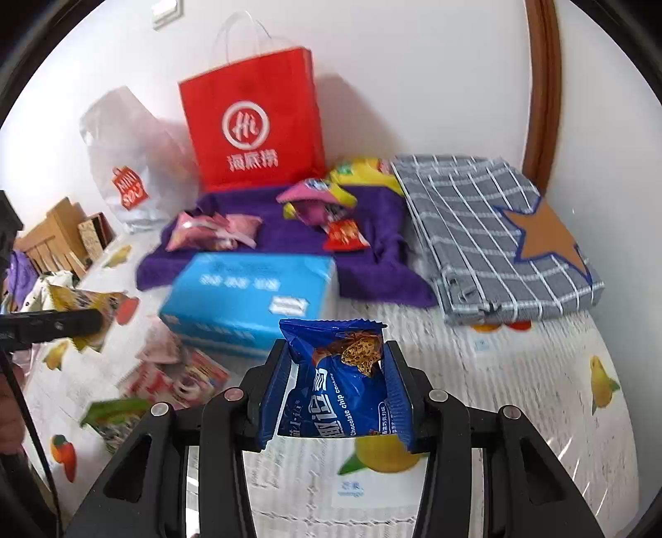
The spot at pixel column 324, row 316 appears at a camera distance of 19.4 cm.
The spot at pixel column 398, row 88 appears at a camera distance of 37.8 cm.
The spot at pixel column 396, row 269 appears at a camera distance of 24.3 cm.
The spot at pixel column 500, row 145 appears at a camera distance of 41.9 cm.
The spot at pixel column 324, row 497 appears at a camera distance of 12.8 cm.
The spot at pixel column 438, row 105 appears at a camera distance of 38.9 cm.
